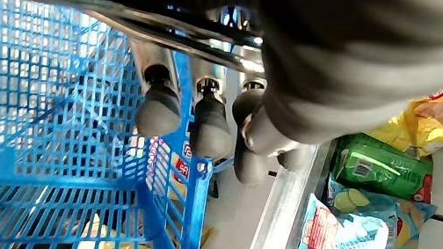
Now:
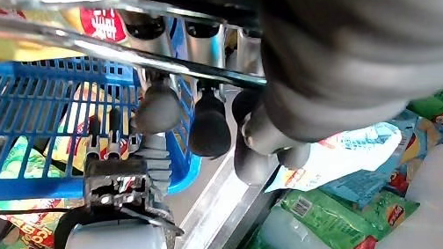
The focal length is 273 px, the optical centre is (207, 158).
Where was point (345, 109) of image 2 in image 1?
on the gripper
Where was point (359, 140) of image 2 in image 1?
[351, 241]
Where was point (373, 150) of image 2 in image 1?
[367, 248]
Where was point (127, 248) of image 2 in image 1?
out of view
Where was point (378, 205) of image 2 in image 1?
out of view
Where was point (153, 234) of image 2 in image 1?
out of view
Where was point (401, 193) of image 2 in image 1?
out of view
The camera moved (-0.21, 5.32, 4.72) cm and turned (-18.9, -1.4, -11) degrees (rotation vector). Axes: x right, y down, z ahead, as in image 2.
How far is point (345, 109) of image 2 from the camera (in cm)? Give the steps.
Same point in image 1: it moves with the camera, so can't triangulate
Depth ≈ 6.2 cm
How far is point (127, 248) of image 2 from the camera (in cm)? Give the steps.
Same point in image 1: out of view, so can't triangulate
Depth ≈ 16.6 cm
